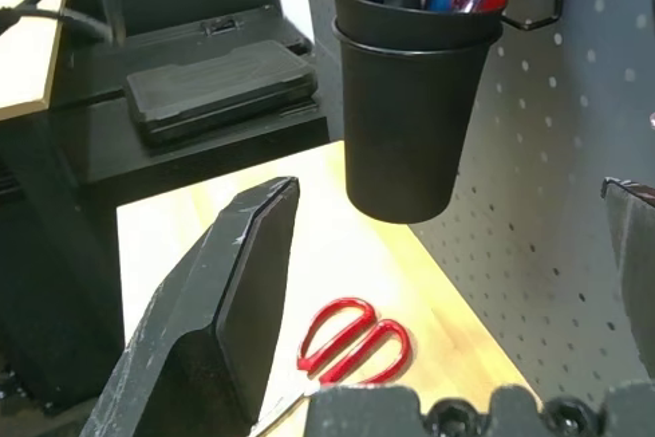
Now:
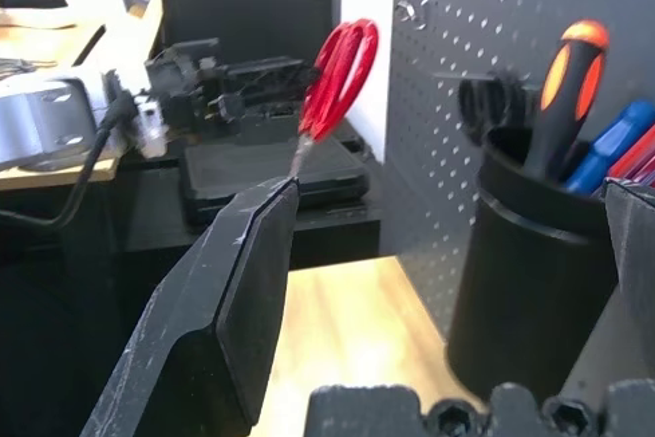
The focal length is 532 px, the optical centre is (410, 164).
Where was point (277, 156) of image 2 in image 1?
[222, 68]
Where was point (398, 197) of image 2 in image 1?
[333, 83]
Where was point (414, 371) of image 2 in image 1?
[366, 235]
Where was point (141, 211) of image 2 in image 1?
[96, 143]
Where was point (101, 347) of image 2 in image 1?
[84, 270]
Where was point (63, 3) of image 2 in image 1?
out of view
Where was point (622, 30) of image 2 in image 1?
out of view
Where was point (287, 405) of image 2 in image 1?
hidden
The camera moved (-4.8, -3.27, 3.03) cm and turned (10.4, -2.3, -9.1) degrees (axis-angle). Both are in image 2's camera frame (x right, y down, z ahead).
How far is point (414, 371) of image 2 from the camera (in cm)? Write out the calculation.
Same point in image 1: (366, 235)
Lens distortion: small
With the camera's turn undone = (366, 235) rotated by (-10.4, 2.3, 9.1) degrees = (367, 329)
Shift in x = 367 - 414 = -47 px
Pixels from centre = 367 - 410 = -43 px
Depth = (focal length * move right - pixels from centre * move ahead) / shift = (532 * (-4.8) - (-43) * 3.03) / (-47) = (-2553.6 - (-130.29)) / (-47) = -2423.31 / (-47) = 51.6 cm
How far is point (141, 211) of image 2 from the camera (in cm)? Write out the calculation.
Same point in image 1: (96, 143)
Lens distortion: small
With the camera's turn undone = (96, 143) rotated by (-10.4, 2.3, 9.1) degrees = (123, 192)
Shift in y = 192 - 211 = -19 px
Pixels from centre = 192 - 164 = 28 px
Depth = (focal length * move down - pixels from centre * move ahead) / shift = (532 * (-3.27) - 28 * 3.03) / (-19) = (-1739.64 - 84.84) / (-19) = -1824.48 / (-19) = 96.0 cm
